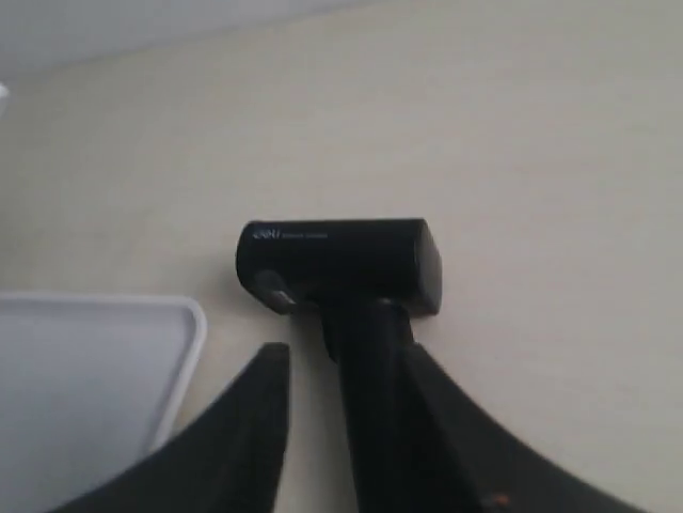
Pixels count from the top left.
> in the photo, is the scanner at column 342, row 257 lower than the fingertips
No.
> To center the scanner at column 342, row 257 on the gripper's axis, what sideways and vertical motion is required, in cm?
Right 0.1 cm and down 2.2 cm.
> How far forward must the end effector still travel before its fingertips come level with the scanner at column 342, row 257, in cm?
12.8 cm.
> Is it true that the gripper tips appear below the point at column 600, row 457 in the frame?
No.
